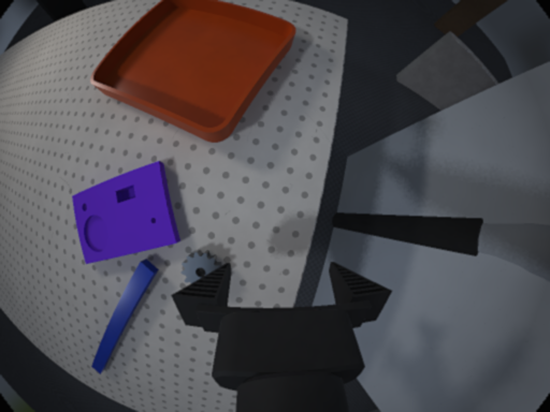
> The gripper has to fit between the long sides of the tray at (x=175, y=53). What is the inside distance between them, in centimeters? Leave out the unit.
16.3
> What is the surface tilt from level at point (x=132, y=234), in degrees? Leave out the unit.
0
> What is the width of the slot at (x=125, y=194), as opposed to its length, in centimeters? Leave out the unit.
1.3
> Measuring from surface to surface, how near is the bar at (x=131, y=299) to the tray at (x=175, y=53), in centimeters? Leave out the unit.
13.5
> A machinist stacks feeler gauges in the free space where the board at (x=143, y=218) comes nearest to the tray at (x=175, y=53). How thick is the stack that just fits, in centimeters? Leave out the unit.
3.9
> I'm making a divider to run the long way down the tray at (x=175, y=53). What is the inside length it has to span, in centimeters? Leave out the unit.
19.5
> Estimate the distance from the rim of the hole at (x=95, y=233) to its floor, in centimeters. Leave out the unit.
0.4
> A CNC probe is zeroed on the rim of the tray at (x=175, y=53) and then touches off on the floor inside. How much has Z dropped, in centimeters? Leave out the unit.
2.4
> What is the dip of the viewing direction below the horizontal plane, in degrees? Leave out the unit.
82
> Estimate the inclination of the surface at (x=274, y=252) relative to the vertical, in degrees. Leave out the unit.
90
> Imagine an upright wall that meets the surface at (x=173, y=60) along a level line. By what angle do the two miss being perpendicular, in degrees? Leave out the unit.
0
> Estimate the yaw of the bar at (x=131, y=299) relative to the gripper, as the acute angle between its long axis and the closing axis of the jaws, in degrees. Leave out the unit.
53
